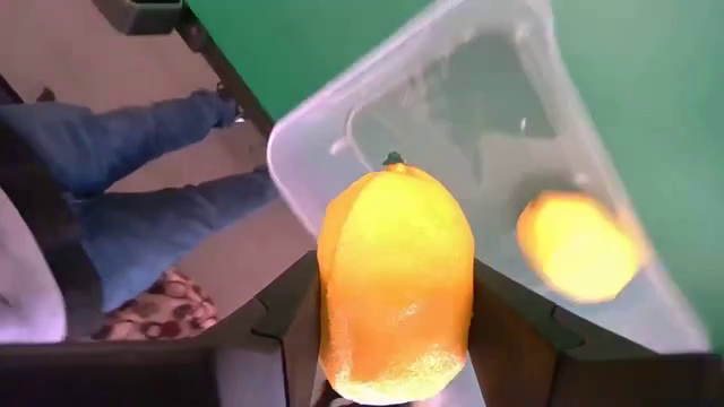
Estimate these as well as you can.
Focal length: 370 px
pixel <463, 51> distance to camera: 0.216 m
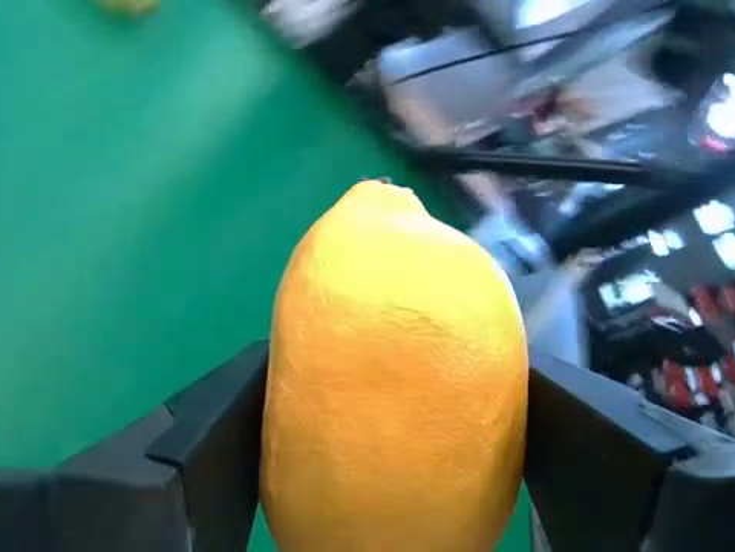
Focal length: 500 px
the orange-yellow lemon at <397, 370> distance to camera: 0.074 m
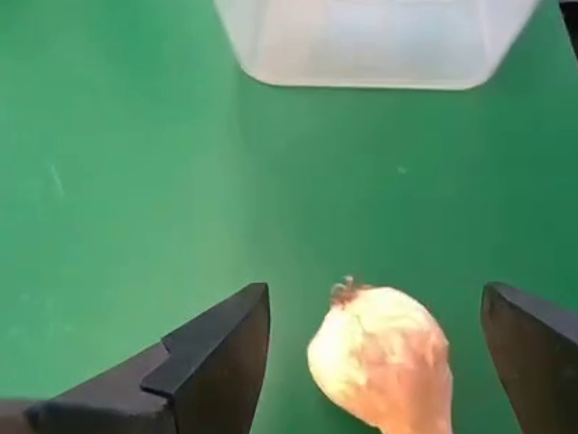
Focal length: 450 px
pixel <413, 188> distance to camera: 0.186 m
